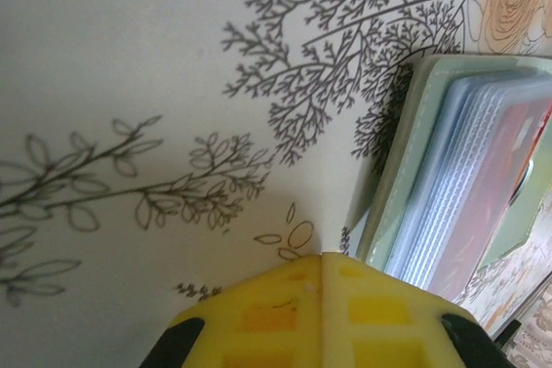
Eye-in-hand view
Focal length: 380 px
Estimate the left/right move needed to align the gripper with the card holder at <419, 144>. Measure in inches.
right by 0.9 inches
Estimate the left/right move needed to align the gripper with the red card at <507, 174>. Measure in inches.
right by 2.1 inches
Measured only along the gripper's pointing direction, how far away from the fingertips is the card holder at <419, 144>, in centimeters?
1.1 centimeters
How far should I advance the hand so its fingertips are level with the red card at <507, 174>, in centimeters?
2.4 centimeters
